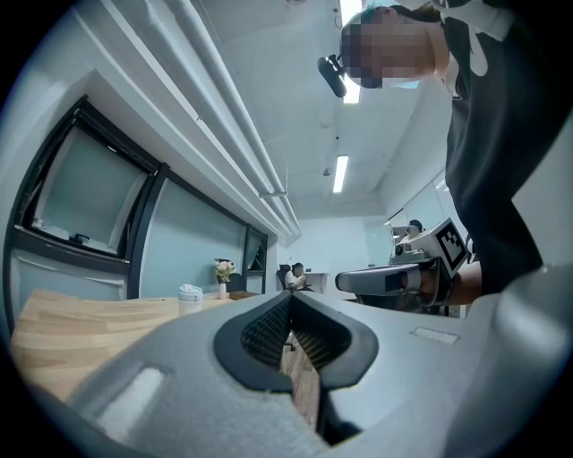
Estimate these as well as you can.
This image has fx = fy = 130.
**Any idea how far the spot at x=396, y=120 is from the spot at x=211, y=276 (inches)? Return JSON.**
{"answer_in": 158.7}

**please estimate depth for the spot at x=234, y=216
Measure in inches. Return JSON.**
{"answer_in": 84.0}

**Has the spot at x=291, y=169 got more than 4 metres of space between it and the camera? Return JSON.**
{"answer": false}

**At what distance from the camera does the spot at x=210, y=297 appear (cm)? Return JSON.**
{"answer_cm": 96.3}

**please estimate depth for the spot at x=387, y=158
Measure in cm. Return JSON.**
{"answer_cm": 265.4}

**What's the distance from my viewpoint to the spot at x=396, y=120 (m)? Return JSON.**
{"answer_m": 1.707}

